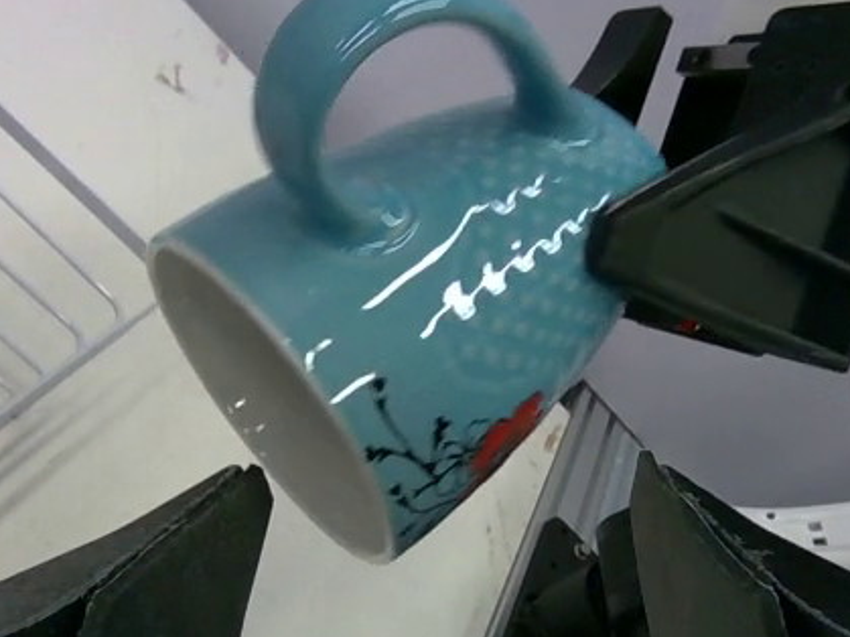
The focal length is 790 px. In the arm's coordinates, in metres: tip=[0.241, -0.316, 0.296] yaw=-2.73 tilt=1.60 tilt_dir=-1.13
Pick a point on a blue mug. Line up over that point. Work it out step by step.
Blue mug: at (386, 305)
Where the gripper would land: (439, 522)
Offset right in the image ~ -0.030 m
Offset up in the image ~ 0.019 m
Image right, in the arm's axes = (cos(yaw), sin(yaw)) = (cos(-2.73), sin(-2.73)) = (-0.916, -0.400)
Image up, in the arm's axes = (-sin(yaw), cos(yaw)) = (0.400, -0.916)
Move = offset right * image right + offset up * image up = -0.030 * (-0.916, -0.400) + 0.019 * (0.400, -0.916) = (0.035, -0.005) m
Target = tip + move = (0.241, -0.316) + (0.035, -0.005) = (0.276, -0.321) m
Distance to move = sqrt(0.035**2 + (-0.005)**2) = 0.035 m
Already lined up (within 0.02 m)? 0.035 >= 0.02, so no
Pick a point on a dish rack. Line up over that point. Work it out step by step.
Dish rack: at (9, 272)
Where the gripper would land: (439, 522)
Offset right in the image ~ -0.096 m
Offset up in the image ~ 0.261 m
Image right, in the arm's axes = (cos(yaw), sin(yaw)) = (cos(-2.73), sin(-2.73)) = (-0.916, -0.400)
Image up, in the arm's axes = (-sin(yaw), cos(yaw)) = (0.400, -0.916)
Move = offset right * image right + offset up * image up = -0.096 * (-0.916, -0.400) + 0.261 * (0.400, -0.916) = (0.192, -0.201) m
Target = tip + move = (0.241, -0.316) + (0.192, -0.201) = (0.433, -0.517) m
Distance to move = sqrt(0.192**2 + (-0.201)**2) = 0.278 m
Already lined up (within 0.02 m)? 0.278 >= 0.02, so no
